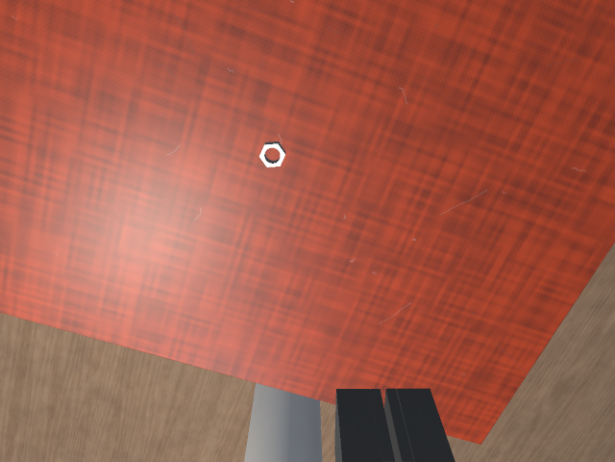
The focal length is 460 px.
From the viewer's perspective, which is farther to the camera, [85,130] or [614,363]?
[614,363]

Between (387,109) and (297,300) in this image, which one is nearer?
(387,109)

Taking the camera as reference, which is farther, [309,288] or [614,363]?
[614,363]

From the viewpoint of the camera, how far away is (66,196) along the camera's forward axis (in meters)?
0.273

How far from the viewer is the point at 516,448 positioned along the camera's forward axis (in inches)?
48.04

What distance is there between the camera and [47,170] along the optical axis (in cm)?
26.7

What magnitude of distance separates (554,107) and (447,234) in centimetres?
9.1

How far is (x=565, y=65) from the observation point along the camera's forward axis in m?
0.246

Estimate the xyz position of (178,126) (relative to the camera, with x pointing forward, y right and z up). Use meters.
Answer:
(0.257, -0.072, 0.058)

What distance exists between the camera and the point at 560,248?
28.7cm

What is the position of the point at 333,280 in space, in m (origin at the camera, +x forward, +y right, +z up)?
(0.295, 0.017, -0.032)

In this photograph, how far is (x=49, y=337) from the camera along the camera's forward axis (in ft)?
3.549

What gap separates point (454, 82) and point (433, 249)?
0.327ft

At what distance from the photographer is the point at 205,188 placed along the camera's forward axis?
0.271 metres

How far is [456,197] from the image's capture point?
0.898 ft

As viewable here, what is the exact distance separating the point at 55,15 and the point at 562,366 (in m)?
1.239

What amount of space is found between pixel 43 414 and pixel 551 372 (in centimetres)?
127.5

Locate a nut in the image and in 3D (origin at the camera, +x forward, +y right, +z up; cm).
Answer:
(269, 162), at (26.0, -2.1, 3.9)
